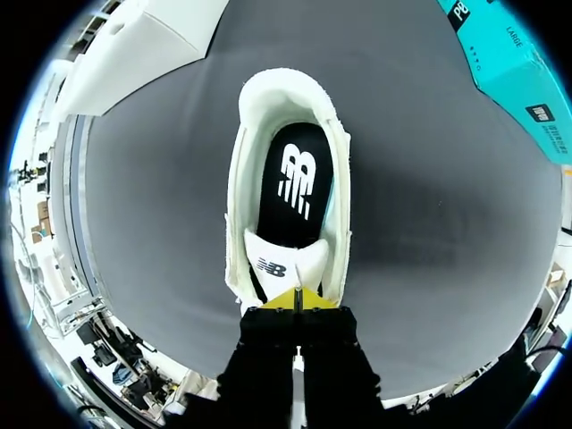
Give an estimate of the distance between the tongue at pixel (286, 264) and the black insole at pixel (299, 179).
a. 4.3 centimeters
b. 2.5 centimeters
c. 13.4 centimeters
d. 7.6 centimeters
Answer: d
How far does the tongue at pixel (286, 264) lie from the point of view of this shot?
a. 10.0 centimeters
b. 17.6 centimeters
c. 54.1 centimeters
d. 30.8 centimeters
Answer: a
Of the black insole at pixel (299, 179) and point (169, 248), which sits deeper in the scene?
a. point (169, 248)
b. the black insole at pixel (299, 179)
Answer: a
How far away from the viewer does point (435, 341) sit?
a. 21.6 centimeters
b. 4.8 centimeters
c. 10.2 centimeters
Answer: a
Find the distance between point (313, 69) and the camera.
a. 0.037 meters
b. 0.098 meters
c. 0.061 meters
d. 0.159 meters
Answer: d
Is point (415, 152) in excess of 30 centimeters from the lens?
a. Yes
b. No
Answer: b
